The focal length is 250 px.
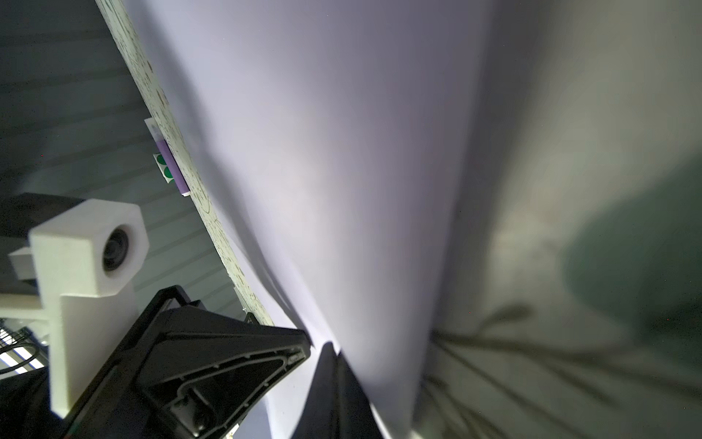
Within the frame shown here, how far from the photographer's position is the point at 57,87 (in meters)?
0.407

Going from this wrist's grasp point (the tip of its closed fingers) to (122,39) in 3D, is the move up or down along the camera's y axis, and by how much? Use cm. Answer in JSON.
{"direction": "up", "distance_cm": 25.3}

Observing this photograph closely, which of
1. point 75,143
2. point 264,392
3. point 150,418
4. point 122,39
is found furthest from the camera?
point 75,143

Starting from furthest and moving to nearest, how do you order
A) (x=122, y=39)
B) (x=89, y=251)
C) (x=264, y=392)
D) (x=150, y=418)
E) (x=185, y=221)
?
(x=185, y=221) > (x=122, y=39) > (x=264, y=392) > (x=150, y=418) > (x=89, y=251)

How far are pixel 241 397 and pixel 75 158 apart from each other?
555 millimetres

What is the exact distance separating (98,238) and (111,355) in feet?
0.223

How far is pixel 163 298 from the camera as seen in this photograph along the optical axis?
0.531 ft

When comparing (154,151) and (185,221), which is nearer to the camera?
(154,151)

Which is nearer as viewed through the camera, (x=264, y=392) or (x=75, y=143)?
(x=264, y=392)

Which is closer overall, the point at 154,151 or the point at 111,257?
the point at 111,257

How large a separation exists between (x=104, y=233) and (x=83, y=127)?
52.0 cm

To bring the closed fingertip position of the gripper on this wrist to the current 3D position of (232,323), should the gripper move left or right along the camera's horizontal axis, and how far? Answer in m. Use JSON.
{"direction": "left", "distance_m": 0.060}

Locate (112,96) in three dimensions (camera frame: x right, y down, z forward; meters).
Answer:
(-0.415, -0.203, 0.446)

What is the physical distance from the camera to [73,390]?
108 millimetres

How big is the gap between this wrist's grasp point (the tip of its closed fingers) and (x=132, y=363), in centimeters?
10.1

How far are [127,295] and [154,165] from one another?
481 millimetres

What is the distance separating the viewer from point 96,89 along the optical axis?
43.2cm

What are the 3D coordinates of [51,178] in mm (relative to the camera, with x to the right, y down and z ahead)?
(-508, -60, 431)

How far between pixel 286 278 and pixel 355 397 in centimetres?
6.6

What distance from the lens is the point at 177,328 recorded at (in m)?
0.131

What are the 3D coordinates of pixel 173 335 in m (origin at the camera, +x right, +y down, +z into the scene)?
(-0.088, 0.059, 0.129)

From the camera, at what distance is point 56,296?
90mm

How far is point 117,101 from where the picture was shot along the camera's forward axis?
0.452 metres

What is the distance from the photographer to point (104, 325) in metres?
0.119

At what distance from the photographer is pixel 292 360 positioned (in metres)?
0.130

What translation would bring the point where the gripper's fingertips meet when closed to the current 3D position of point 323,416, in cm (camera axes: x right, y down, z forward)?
(-0.5, -0.4, -3.4)

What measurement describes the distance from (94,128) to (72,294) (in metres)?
0.522
